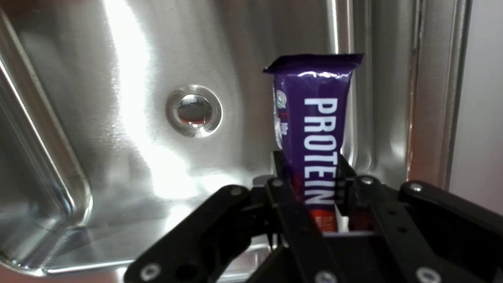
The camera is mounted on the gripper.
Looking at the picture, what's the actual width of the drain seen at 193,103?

6.9 centimetres

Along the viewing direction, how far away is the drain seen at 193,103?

34.9 centimetres

